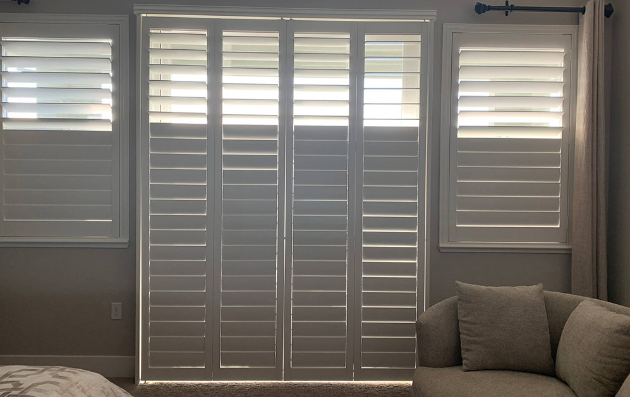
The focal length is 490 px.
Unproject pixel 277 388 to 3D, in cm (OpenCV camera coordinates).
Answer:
(-22, 112, 290)

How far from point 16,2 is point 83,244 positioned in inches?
58.5

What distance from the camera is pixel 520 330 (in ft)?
7.26

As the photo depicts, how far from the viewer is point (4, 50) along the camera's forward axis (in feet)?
9.65

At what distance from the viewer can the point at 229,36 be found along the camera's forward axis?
114 inches

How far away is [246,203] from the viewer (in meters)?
2.92

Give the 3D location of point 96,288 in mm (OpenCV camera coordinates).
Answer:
(-1352, 555, 3059)

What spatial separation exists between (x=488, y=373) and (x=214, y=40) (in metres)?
2.28

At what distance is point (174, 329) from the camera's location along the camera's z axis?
296cm

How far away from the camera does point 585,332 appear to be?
2.00m

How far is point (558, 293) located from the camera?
2.41 m

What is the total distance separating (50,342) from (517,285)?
9.59ft

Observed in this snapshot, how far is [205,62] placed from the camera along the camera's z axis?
2904mm

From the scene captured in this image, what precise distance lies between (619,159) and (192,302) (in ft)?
8.71

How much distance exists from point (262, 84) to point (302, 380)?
1782 millimetres

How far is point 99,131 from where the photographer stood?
297 cm

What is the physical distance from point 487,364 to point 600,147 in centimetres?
150

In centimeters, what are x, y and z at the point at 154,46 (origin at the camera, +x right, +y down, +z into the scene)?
(-95, -90, 292)
